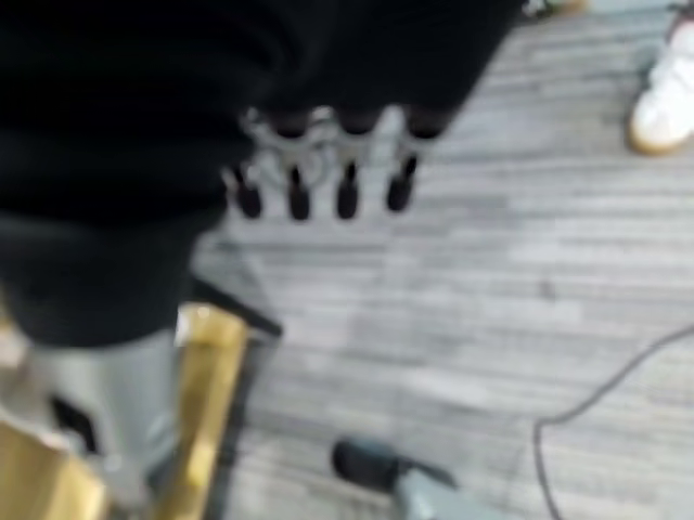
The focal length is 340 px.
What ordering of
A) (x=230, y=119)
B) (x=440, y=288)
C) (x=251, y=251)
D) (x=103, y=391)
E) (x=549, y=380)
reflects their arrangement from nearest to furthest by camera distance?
(x=230, y=119) < (x=103, y=391) < (x=549, y=380) < (x=440, y=288) < (x=251, y=251)

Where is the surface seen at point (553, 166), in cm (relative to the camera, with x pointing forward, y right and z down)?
(65.6, 42.5, -21.0)

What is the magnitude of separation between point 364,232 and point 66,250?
0.65m

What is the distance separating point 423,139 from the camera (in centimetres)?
13.3

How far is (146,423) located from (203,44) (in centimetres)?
24.1

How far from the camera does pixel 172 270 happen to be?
141mm

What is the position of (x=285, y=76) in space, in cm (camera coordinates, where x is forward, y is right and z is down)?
(10.8, -1.4, -6.3)

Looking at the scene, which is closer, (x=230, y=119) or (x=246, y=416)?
(x=230, y=119)

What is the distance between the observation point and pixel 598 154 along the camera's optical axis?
0.64m

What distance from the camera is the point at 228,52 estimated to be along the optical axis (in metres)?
0.09

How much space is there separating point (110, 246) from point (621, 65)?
0.97 meters

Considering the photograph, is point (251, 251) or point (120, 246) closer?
point (120, 246)

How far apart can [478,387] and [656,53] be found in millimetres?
757

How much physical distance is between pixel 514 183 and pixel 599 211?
148 mm

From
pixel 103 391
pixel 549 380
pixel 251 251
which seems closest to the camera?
pixel 103 391

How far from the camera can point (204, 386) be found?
591 millimetres

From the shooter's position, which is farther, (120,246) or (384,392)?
(384,392)

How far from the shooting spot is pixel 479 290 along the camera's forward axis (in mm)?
619

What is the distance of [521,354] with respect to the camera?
565mm

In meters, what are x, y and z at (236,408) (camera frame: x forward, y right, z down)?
(0.677, -0.185, 0.262)

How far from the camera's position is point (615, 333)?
534 mm

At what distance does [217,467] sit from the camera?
2.115ft

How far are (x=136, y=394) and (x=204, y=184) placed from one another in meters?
0.16
